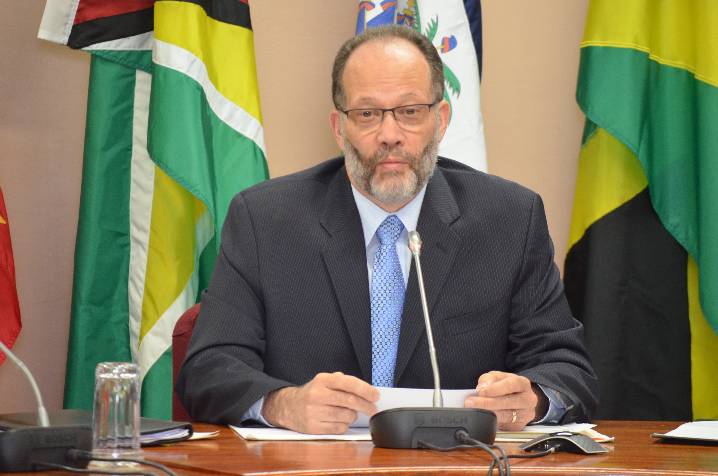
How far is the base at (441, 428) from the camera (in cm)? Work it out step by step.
Endpoints: (369, 427), (497, 427)
Actual span ≈ 19.2 cm
Span in the image = 497 − 369 = 128 px
Focal length ≈ 5930 px
Depth = focal length × actual span / span in the image = 5930 × 19.2 / 128 = 889.5 cm
